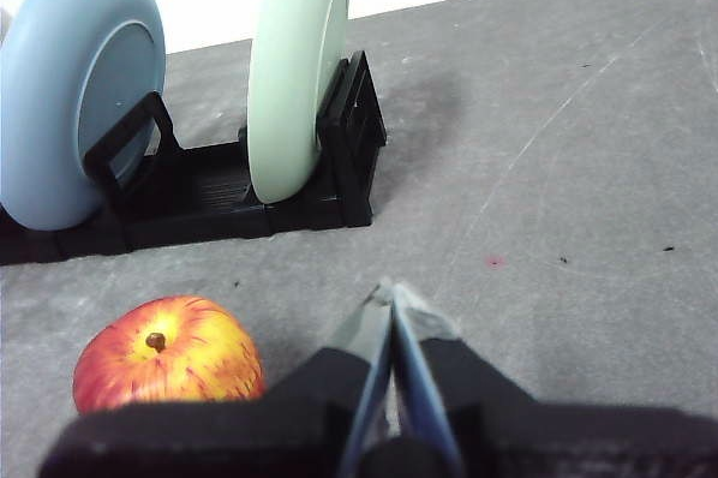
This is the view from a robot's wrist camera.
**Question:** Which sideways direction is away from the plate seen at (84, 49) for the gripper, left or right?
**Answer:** right

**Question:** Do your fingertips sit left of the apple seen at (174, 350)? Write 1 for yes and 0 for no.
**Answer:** 0

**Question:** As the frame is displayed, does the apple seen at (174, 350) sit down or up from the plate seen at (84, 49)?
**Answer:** down

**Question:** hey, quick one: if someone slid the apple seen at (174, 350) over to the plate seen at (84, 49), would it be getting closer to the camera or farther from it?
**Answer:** farther

